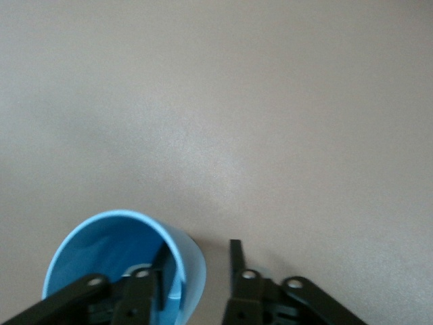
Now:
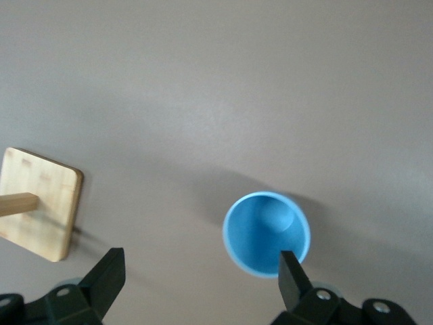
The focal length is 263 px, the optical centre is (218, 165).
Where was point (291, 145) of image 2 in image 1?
[230, 179]
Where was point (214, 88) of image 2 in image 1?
[153, 79]
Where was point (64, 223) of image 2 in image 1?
out of view
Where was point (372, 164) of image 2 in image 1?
[333, 235]
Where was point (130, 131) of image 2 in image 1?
[29, 107]
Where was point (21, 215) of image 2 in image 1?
out of view
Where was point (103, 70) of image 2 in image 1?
[24, 22]
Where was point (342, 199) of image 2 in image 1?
[281, 275]
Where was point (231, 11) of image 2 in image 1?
out of view
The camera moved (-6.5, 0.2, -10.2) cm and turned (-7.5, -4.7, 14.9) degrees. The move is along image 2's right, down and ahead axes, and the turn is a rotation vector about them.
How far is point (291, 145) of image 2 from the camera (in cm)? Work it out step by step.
In image 1: (230, 179)
Lens distortion: small
Corrected for the turn = (230, 179) rotated by (7.5, 4.7, -14.9) degrees = (250, 138)
Shift in x = 250 - 291 = -41 px
Pixels from centre = 250 - 218 = 32 px
Depth = (focal length · move right - pixels from centre · move ahead) / shift = (263 · (-6.5) - 32 · (-10.2)) / (-41) = (-1709.5 - (-326.4)) / (-41) = -1383.1 / (-41) = 33.7 cm
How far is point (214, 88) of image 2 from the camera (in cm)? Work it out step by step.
In image 1: (153, 79)
Lens distortion: small
Corrected for the turn = (153, 79) rotated by (7.5, 4.7, -14.9) degrees = (148, 59)
Shift in x = 148 - 214 = -66 px
Pixels from centre = 148 - 218 = -70 px
Depth = (focal length · move right - pixels from centre · move ahead) / shift = (263 · (-6.5) - (-70) · (-10.2)) / (-66) = (-1709.5 - 714) / (-66) = -2423.5 / (-66) = 36.7 cm
